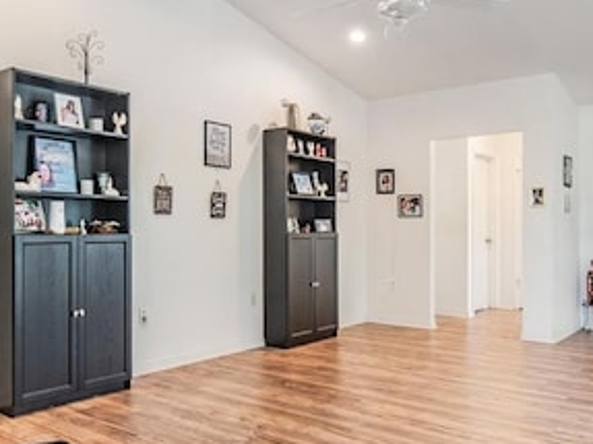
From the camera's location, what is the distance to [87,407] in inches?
159

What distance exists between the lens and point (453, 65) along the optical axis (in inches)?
249

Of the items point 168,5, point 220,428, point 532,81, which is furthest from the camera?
point 532,81

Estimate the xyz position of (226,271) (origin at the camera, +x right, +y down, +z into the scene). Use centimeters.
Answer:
(-66, 48, 575)

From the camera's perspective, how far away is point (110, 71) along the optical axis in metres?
4.86

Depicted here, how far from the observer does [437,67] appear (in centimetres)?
645

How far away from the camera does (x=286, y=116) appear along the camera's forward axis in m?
6.36

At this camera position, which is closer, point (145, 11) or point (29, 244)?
point (29, 244)

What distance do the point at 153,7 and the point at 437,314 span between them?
539 centimetres

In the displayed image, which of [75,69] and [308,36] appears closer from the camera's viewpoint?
[75,69]

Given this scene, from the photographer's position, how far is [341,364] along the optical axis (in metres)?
5.28

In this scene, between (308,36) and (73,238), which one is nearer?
(73,238)

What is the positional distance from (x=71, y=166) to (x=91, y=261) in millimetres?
731

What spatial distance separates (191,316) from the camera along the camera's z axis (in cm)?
541

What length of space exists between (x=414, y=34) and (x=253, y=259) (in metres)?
2.65

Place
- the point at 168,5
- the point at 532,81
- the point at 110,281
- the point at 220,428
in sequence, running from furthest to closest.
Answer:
the point at 532,81, the point at 168,5, the point at 110,281, the point at 220,428

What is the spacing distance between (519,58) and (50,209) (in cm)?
451

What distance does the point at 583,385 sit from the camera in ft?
14.7

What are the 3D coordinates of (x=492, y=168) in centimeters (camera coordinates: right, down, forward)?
(300, -81, 922)

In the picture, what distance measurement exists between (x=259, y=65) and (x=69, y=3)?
6.71 ft

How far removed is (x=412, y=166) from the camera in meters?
7.37

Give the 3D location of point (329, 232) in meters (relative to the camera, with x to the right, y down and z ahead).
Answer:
(0.37, 0.12, 6.60)

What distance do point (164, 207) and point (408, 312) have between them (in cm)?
354
